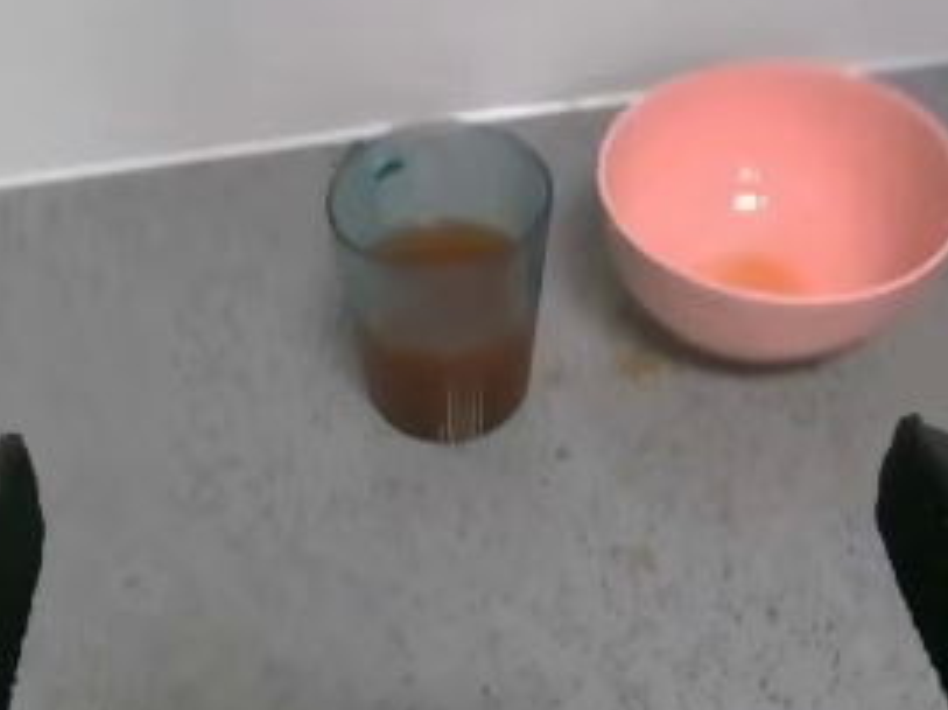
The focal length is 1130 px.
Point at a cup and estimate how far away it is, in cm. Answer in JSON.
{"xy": [446, 274], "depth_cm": 39.4}
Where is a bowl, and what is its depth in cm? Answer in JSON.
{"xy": [781, 211], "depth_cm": 52.2}
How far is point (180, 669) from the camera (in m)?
0.439
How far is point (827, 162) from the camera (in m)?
0.508
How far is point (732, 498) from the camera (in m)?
0.459
